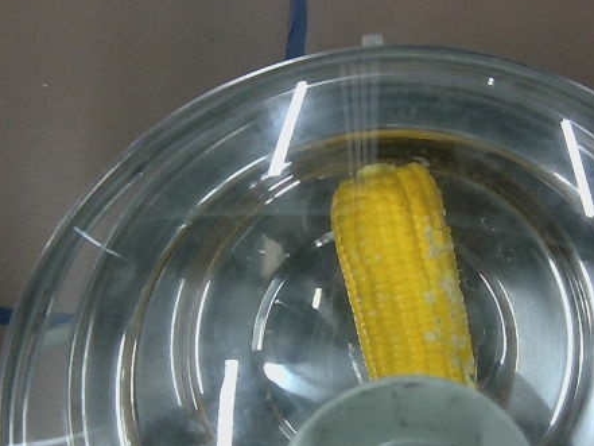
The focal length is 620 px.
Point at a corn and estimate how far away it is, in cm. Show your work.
Location: (393, 236)
Edge pixels: (346, 288), (455, 267)
Span in pixels = √((455 - 346)² + (288 - 267)²) = 111 px
True span ≈ 4.8 cm
Distance = focal length × true span / span in pixels = 620 × 4.8 / 111 = 26.8 cm
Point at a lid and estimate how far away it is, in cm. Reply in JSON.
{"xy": [183, 330], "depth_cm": 26.2}
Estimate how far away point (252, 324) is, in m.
0.30
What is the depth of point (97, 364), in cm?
22.0
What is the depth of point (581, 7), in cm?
33.8
